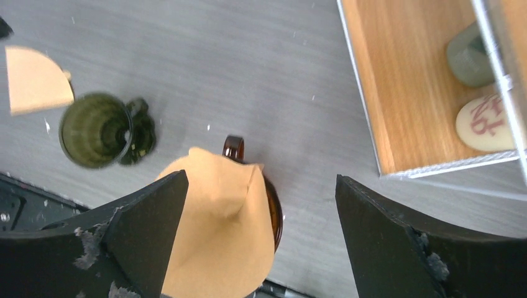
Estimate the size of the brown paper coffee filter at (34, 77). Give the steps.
Physical size ~ 10.3 cm
Edges: (8, 80), (65, 75)
Size in pixels = sqrt((65 - 8)**2 + (80 - 75)**2) = 57 px
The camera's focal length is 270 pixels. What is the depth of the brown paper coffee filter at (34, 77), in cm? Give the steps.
Depth = focal length * physical size / size in pixels = 270 * 10.3 / 57 = 48.8 cm
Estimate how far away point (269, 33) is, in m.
0.44
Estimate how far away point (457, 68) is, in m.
0.38
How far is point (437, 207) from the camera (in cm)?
40.4
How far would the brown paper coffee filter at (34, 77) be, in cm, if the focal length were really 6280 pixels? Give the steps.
Depth = focal length * physical size / size in pixels = 6280 * 10.3 / 57 = 1134.8 cm
